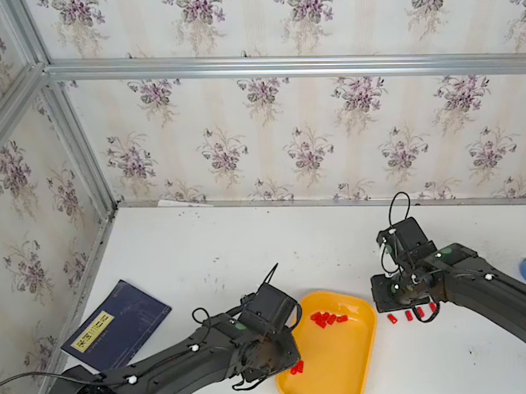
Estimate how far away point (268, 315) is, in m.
0.696
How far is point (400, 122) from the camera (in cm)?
110.8
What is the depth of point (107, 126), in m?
1.084
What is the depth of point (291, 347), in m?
0.800
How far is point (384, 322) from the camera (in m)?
0.996
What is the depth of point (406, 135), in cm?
113.6
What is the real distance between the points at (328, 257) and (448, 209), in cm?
36.8
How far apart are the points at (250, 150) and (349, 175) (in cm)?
25.9
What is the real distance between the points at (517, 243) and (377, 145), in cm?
41.9
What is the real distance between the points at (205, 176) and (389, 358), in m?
0.639
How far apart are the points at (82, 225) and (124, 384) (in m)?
0.803
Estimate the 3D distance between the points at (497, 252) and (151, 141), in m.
0.874
